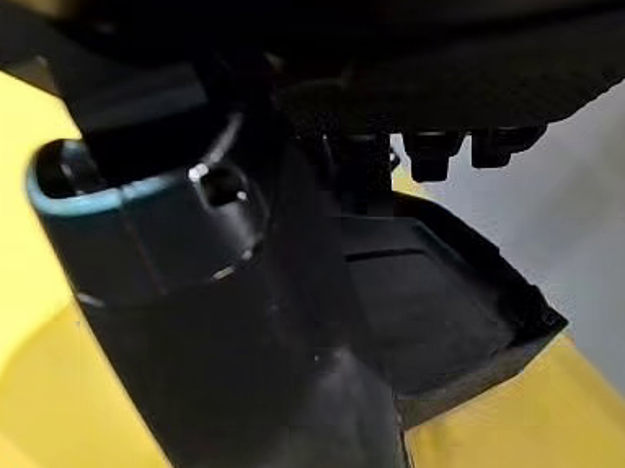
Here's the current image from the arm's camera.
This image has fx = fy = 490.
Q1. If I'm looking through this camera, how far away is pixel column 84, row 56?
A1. About 6.2 centimetres

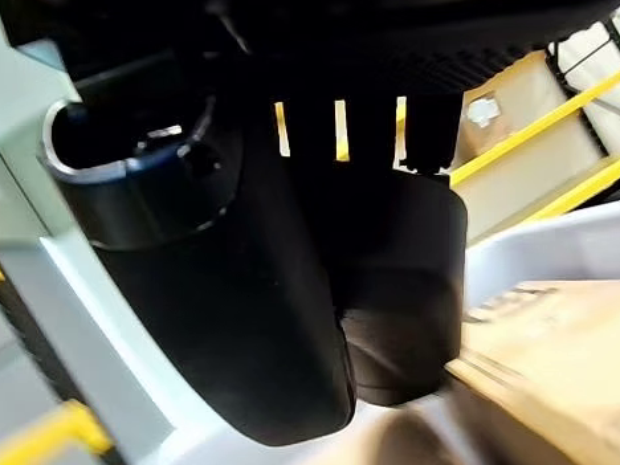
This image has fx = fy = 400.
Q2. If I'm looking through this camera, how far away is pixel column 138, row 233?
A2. About 6.3 centimetres

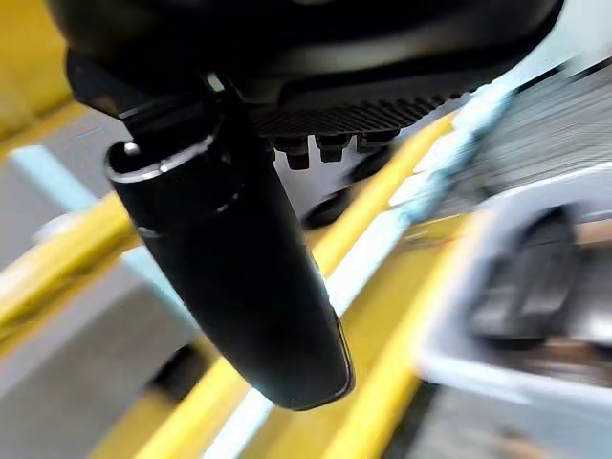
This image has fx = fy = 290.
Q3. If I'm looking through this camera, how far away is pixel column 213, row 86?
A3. About 5.5 centimetres

